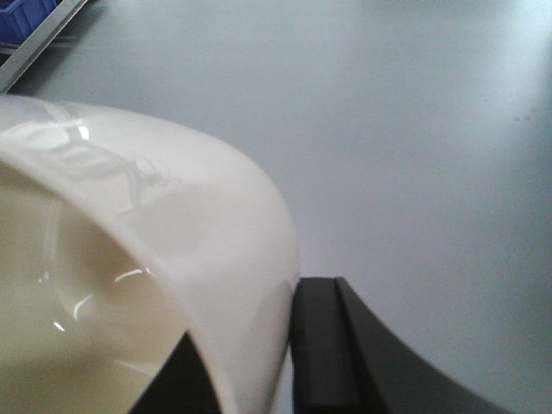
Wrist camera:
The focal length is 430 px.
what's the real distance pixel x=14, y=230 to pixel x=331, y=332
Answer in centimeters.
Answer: 11.8 cm
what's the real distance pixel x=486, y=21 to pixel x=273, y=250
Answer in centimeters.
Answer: 207.8 cm
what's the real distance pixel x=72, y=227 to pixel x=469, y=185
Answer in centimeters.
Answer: 134.6 cm
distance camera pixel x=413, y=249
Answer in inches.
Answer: 48.2 in
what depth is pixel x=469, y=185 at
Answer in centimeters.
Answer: 132.5 cm
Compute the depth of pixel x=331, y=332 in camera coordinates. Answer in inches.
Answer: 3.8 in
